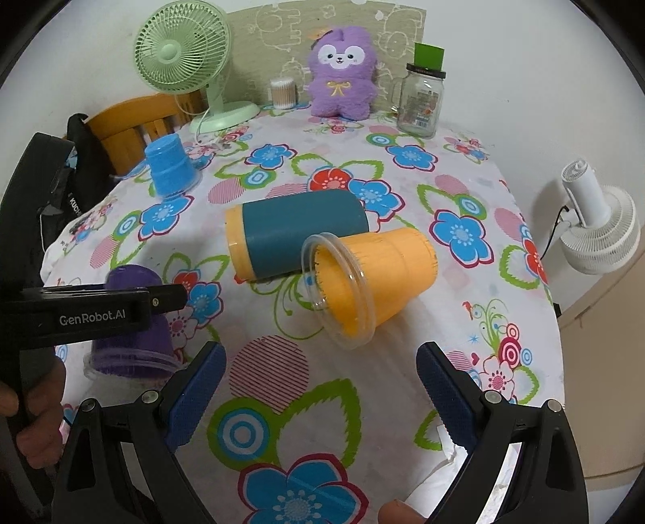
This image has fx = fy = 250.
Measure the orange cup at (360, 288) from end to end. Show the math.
Physical size ~ 9.9 cm
Endpoints: (307, 292), (432, 284)
Size in the image = sqrt((432 - 307)**2 + (292 - 284)**2) = 125 px
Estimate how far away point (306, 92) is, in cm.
48.0
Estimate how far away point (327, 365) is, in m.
0.170
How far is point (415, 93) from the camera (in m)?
0.324
